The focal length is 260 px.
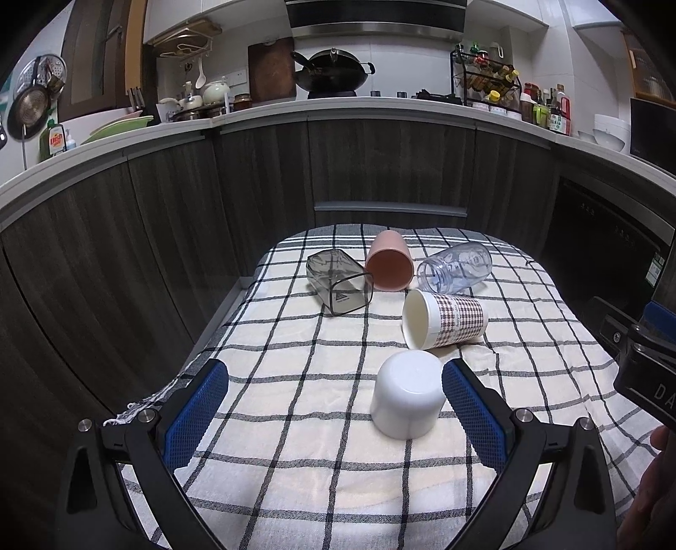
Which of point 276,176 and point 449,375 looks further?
point 276,176

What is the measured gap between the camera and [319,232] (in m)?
0.591

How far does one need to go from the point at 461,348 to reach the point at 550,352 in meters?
0.149

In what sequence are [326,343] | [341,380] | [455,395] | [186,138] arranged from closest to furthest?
1. [455,395]
2. [341,380]
3. [326,343]
4. [186,138]

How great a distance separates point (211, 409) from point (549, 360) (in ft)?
1.248

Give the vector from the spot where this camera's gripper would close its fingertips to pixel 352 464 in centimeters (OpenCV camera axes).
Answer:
(1.5, 12.0, 5.8)

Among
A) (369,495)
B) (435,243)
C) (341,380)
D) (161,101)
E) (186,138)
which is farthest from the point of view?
(161,101)

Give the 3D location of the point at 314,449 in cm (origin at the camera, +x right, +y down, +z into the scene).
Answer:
(-1.9, 14.7, 20.2)

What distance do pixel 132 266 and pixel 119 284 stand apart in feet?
0.210

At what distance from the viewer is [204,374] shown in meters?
0.087

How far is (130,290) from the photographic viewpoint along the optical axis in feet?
1.712

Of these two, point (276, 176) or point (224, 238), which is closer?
point (276, 176)

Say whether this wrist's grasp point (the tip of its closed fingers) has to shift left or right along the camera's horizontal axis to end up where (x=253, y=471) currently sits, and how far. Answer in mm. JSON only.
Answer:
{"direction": "left", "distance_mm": 73}

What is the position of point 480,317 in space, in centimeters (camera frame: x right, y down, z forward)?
(17.3, 3.6, 27.3)

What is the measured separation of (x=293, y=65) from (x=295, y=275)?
51.90 inches

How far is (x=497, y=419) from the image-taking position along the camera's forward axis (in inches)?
2.41

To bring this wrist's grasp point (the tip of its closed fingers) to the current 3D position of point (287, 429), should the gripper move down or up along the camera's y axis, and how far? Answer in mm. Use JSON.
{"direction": "down", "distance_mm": 101}

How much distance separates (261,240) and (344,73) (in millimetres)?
802

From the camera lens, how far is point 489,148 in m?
0.719

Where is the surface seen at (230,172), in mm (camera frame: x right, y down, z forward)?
(-414, -455, 894)

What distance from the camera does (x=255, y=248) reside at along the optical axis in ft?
3.573

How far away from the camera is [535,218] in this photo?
32.40 inches

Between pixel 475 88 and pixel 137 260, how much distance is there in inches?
64.92

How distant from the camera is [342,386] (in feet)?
0.858

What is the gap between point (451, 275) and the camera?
0.350 meters

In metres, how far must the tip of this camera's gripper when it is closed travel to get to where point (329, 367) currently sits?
0.161

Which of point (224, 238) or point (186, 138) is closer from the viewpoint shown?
point (186, 138)
